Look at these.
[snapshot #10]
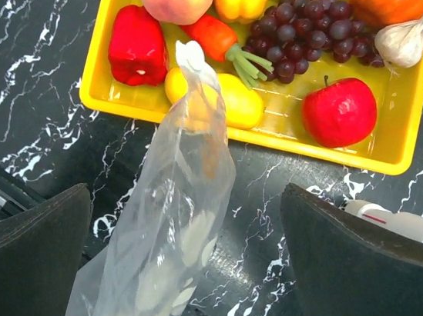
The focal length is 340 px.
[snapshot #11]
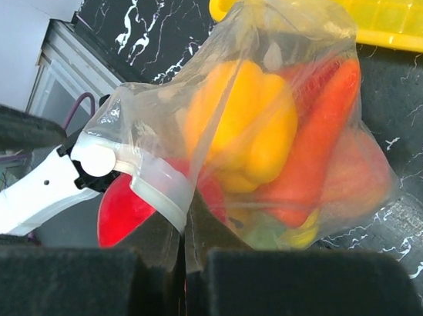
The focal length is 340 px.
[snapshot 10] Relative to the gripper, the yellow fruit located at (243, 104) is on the right.
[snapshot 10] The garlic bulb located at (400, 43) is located 12.6 inches from the end effector's fingertips.
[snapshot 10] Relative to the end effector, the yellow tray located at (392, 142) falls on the right.
